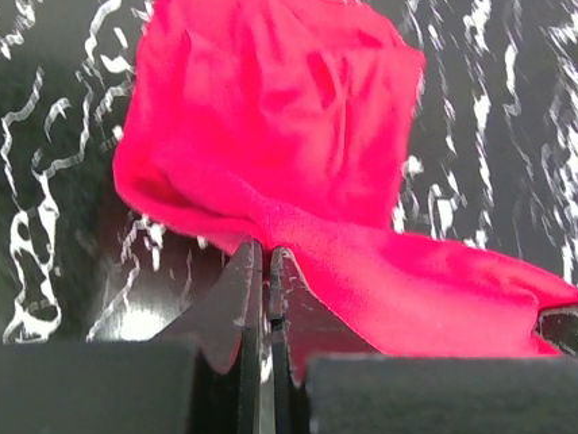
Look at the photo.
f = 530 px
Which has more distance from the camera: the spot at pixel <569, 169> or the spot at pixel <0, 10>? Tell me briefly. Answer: My answer is the spot at pixel <569, 169>.
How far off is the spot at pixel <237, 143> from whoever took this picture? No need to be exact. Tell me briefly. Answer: Around 36 cm.
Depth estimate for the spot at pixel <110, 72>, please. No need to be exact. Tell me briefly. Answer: 34 cm.
